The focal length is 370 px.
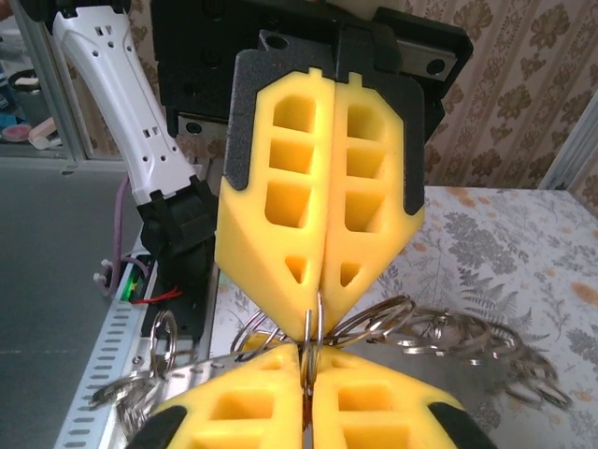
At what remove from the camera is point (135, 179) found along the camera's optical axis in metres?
0.387

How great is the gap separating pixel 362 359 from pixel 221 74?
0.313 ft

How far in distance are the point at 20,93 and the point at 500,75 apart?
36.00 inches

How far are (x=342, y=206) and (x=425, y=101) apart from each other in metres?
0.072

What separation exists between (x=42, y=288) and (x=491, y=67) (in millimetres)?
808

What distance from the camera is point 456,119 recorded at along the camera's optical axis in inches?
28.82

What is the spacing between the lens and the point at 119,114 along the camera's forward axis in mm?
367

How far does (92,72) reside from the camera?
14.05 inches

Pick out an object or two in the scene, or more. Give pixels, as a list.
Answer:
- thin dark brown strip [304,412]

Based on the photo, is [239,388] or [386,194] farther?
[386,194]

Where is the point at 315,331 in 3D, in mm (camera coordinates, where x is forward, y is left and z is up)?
(83, -3, -24)

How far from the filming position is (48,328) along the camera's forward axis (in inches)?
16.83

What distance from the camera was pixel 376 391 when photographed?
2.81 inches

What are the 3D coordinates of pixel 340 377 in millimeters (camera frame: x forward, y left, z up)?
(73, -8, -31)

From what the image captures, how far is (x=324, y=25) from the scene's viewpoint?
105 millimetres

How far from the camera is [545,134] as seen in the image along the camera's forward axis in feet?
2.516

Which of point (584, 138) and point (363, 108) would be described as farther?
point (584, 138)
